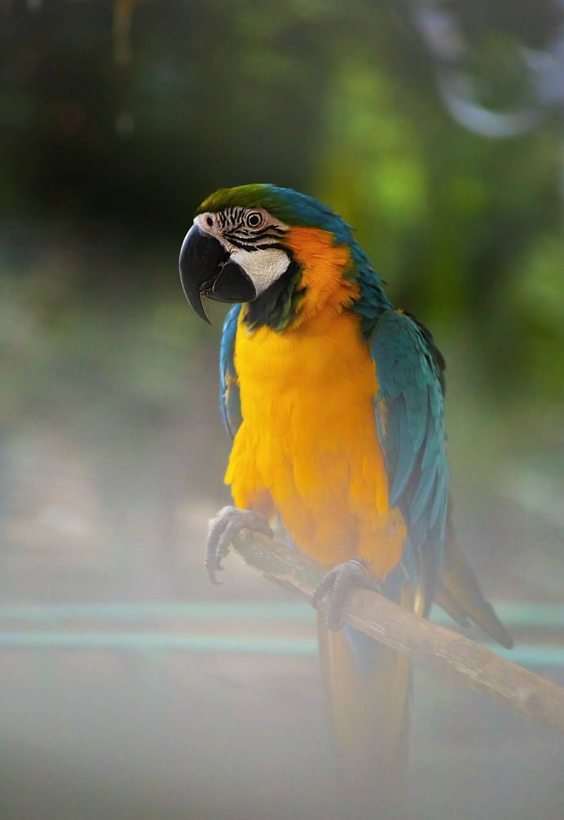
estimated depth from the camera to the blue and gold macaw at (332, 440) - 0.846 m
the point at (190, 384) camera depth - 1.013 m
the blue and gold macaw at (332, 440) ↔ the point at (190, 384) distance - 0.228 m
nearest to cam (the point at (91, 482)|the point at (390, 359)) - the point at (390, 359)
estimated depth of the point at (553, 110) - 0.959 m
